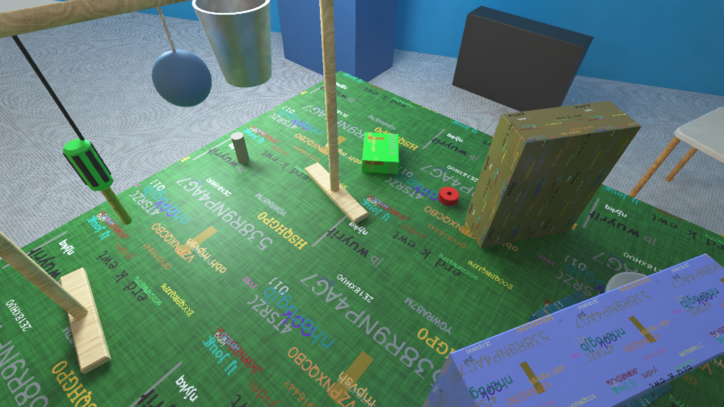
From the lens, the box at pixel (545, 169) is about 485 mm away.
The range from the camera to the gear at pixel (448, 196) is 650 mm.
From the viewpoint of this photo, the spot at (576, 174) is 510 mm away.
In camera coordinates, the ball at pixel (182, 78) has a depth of 364 mm.
Depth-wise, of the cup at pixel (238, 38) and the spot at (372, 32), the nearer is the cup at pixel (238, 38).
The spot at (500, 105) lies at roughly 2540 mm from the camera.
The distance from the gear at pixel (448, 196) to the ball at pixel (182, 78) is 449 mm.
For the spot at (654, 396) versus the spot at (362, 260), closer to the camera is the spot at (654, 396).
